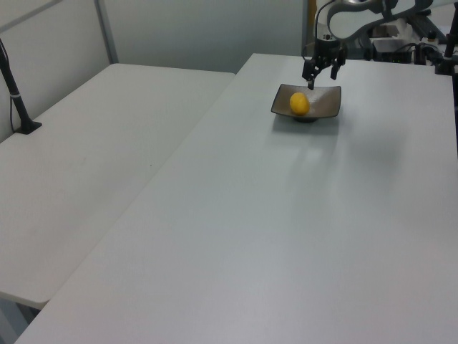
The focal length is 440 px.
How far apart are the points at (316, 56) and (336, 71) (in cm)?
11.3
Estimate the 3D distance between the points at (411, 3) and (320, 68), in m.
0.366
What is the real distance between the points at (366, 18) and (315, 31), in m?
0.215
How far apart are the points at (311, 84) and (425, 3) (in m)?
0.436
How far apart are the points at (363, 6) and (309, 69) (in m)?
0.289
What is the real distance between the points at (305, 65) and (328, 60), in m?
0.076
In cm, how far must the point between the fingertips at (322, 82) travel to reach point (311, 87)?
5.1
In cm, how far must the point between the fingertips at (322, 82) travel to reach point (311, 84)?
5.5
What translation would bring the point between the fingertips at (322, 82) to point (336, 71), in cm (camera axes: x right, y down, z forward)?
4.2, -3.3, -1.4
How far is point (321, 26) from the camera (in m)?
1.211
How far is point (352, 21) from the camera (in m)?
1.060
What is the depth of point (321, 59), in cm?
129.8
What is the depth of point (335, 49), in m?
1.265
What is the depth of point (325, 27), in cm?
120.8
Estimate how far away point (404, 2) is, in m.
0.982
